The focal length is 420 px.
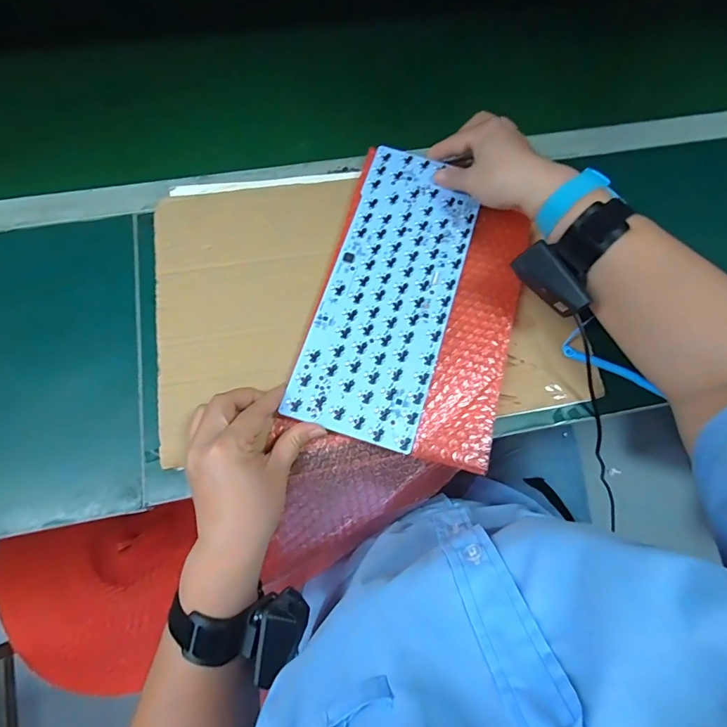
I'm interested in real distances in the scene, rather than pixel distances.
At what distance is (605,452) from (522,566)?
318mm

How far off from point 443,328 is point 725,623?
27.0 centimetres

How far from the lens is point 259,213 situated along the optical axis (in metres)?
0.455

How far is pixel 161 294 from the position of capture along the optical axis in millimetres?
420

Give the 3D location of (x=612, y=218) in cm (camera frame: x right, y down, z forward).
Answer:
(20.1, -11.8, 34.0)

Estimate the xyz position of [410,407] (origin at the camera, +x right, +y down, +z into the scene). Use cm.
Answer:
(4.2, 3.8, 37.3)

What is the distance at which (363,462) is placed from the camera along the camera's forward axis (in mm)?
379

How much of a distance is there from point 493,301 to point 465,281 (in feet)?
0.111

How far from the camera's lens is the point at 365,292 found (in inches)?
16.05

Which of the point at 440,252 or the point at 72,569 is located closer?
the point at 440,252

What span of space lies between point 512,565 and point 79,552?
88.0cm

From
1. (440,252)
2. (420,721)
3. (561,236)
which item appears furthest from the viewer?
(440,252)

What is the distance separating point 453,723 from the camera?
0.191 m

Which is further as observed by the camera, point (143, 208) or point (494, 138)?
point (143, 208)

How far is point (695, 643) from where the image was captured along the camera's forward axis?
193 mm

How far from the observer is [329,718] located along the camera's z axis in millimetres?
203

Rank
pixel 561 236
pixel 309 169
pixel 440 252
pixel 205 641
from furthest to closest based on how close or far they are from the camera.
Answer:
pixel 309 169 → pixel 440 252 → pixel 561 236 → pixel 205 641

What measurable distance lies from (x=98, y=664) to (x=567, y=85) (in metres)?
1.562

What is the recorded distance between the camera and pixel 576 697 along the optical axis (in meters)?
0.182

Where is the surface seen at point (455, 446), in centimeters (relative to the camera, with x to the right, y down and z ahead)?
(8.0, 7.1, 36.6)

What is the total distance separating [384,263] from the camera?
0.418m

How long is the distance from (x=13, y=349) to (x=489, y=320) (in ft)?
1.554

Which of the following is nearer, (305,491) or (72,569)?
(305,491)
